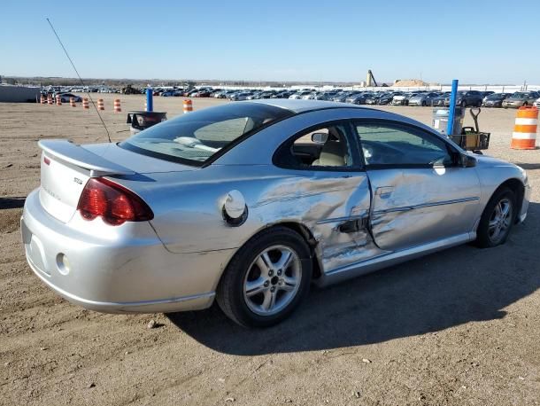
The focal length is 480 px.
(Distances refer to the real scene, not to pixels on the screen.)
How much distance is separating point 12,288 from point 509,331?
379cm

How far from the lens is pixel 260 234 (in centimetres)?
308

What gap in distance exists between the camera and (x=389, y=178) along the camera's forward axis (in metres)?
3.83

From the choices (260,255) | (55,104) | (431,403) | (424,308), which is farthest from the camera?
(55,104)

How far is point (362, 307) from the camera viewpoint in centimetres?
368

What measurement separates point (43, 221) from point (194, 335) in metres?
1.22

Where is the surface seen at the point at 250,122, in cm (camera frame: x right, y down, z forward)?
(-15, -59, 354)

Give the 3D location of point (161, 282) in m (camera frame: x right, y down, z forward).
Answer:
(-0.63, 0.46, 2.75)

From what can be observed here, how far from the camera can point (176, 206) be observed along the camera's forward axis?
2.73 meters

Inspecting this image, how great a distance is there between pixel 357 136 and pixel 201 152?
4.28 feet

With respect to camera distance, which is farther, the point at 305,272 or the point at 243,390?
the point at 305,272

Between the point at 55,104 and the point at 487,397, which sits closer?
the point at 487,397

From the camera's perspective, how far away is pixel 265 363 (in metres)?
2.94

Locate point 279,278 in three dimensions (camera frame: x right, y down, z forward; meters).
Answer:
(0.06, 0.52, 3.28)

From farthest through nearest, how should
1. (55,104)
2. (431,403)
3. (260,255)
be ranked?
1. (55,104)
2. (260,255)
3. (431,403)

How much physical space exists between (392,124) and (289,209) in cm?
149

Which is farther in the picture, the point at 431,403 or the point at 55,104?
the point at 55,104

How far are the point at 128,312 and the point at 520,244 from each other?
430 cm

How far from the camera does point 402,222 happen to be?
12.9 ft

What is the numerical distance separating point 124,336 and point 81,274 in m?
0.73

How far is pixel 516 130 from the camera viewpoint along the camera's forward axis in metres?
12.9

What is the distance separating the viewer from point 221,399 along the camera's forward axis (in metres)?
2.59

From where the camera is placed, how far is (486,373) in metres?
2.90
